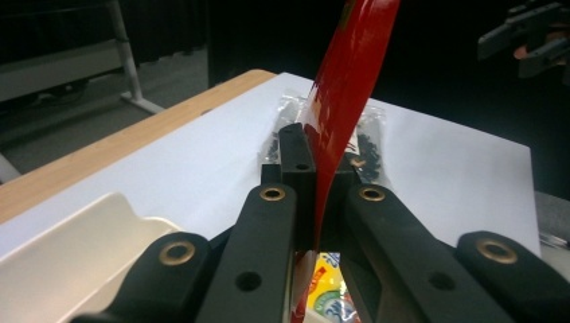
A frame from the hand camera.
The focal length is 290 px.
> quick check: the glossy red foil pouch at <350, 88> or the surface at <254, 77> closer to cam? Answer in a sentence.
Between the glossy red foil pouch at <350, 88> and the surface at <254, 77>, the one more in the foreground is the glossy red foil pouch at <350, 88>.
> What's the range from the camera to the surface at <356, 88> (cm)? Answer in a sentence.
Along the camera's viewing axis, the surface at <356, 88> is 7.1 centimetres out.
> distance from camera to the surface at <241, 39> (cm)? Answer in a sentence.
From where the picture was taken, the surface at <241, 39> is about 149.4 centimetres away.
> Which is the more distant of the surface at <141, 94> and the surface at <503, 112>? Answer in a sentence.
Depth comparison of the surface at <141, 94> and the surface at <503, 112>: the farther is the surface at <141, 94>.
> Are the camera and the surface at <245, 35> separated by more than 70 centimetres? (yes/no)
yes
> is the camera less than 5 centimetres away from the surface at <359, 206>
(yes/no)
no
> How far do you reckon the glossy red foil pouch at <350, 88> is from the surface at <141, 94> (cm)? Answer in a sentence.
The segment joining the glossy red foil pouch at <350, 88> and the surface at <141, 94> has a length of 207.4 centimetres.
